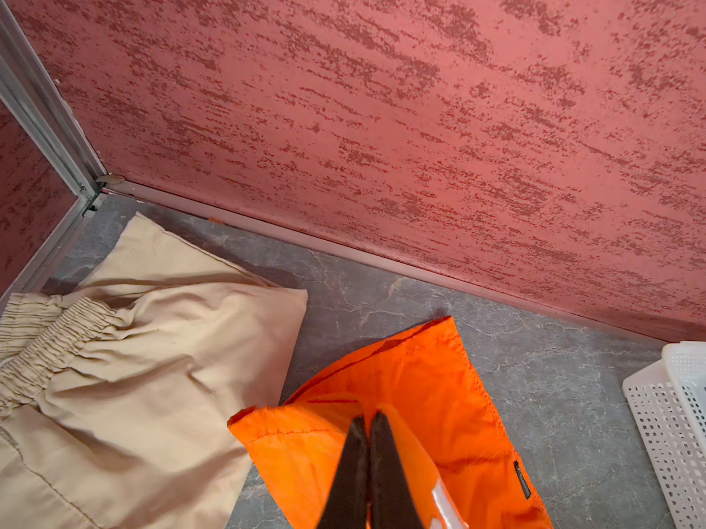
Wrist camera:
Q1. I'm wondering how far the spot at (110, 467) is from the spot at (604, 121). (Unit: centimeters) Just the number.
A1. 54

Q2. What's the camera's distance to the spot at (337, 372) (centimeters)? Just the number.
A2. 39

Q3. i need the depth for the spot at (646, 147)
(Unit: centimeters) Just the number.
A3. 27

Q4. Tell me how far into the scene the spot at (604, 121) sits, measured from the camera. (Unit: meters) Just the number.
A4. 0.26

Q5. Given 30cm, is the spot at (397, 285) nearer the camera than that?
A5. nope

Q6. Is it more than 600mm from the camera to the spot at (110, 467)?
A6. nope

